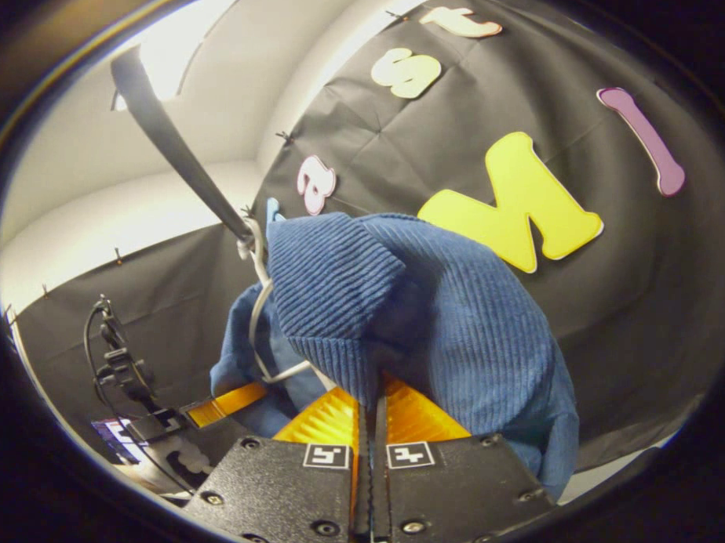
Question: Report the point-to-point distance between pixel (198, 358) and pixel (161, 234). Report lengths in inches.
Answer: 46.5 inches

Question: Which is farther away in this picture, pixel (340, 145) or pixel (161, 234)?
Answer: pixel (161, 234)

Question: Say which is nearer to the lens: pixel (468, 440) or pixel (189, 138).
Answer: pixel (468, 440)

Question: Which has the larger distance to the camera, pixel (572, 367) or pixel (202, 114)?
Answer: pixel (202, 114)

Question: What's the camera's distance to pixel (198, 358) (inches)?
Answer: 41.4 inches

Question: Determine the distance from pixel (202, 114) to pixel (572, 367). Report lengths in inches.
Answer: 100.9 inches

